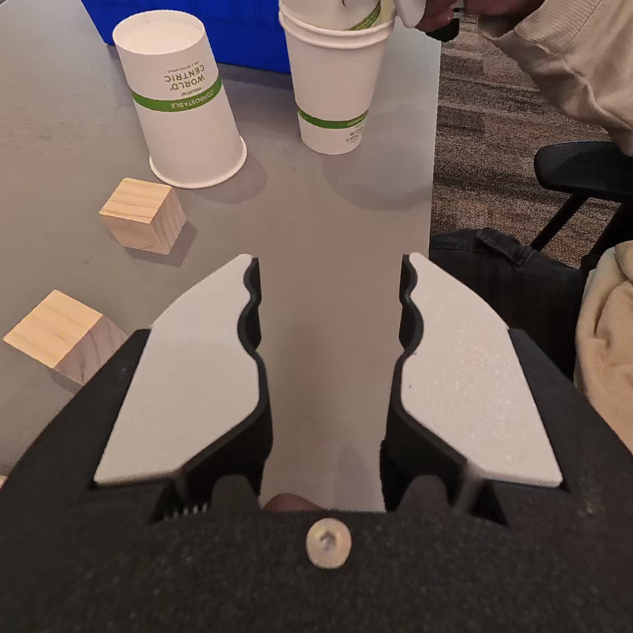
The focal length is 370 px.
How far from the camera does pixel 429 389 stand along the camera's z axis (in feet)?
0.248

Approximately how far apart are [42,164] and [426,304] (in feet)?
1.299

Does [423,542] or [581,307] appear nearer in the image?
[423,542]

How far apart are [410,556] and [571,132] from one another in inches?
77.76

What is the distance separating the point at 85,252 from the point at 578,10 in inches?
17.21

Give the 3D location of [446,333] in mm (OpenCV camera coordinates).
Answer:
(32, 4, 89)

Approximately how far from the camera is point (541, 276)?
46.1 cm

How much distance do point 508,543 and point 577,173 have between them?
1.634ft

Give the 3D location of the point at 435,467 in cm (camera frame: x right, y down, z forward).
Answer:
(2.2, 2.7, 6.9)

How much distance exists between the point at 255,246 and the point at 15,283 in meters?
0.178

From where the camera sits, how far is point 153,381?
8.0 cm

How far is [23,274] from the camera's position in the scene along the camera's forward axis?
29.1 centimetres

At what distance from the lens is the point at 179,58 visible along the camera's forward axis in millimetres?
246

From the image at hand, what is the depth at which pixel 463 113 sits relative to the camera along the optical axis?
4.992 ft

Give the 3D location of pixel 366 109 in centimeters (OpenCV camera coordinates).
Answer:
(4.6, -18.8, 31.8)

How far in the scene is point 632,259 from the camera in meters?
0.391

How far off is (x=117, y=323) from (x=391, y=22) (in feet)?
0.975

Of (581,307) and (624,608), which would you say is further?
(581,307)

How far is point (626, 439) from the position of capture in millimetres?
327

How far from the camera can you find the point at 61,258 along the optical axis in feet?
0.980
